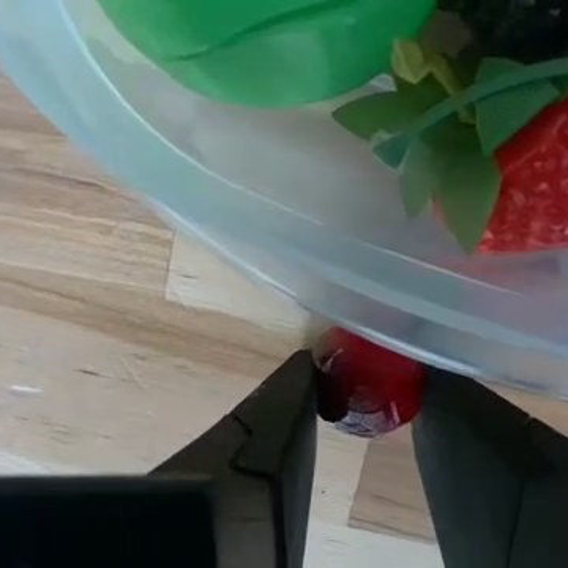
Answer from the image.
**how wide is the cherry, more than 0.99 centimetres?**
Yes

